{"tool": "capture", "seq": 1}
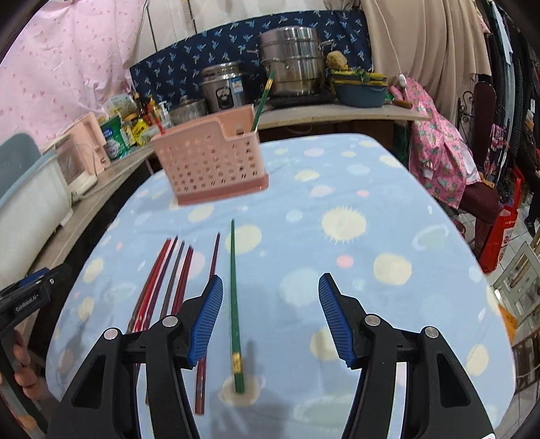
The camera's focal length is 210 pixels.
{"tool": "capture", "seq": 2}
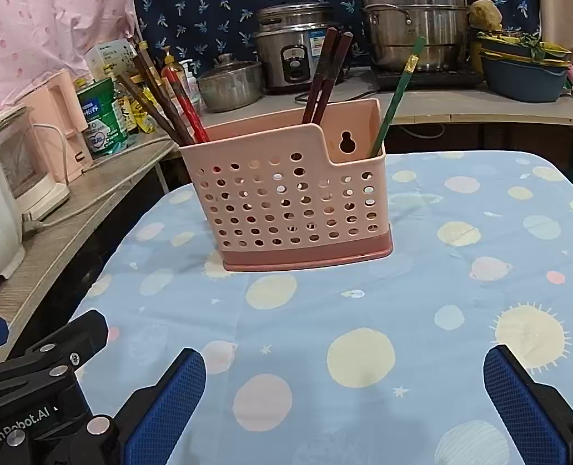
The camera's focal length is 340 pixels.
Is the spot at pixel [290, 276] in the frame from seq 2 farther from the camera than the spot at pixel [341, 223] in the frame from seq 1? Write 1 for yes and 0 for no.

1

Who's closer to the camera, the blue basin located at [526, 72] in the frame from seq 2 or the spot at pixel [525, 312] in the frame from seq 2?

the spot at pixel [525, 312] in the frame from seq 2

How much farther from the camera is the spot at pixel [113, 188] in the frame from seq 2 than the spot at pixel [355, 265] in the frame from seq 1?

28.5cm

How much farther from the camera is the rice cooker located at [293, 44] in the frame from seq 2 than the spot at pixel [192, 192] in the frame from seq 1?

44.2cm

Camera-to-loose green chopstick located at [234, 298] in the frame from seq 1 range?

~21.9cm

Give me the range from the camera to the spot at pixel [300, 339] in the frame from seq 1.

~17.3cm

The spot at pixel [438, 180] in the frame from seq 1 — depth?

~72.7cm

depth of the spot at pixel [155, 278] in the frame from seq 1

~26.2cm

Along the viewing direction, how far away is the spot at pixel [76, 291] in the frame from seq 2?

~55.8cm

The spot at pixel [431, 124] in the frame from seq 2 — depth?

~61.8cm

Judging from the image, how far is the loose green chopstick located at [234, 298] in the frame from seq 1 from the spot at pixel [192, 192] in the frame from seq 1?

~23.7cm

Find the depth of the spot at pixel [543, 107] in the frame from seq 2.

~58.1cm

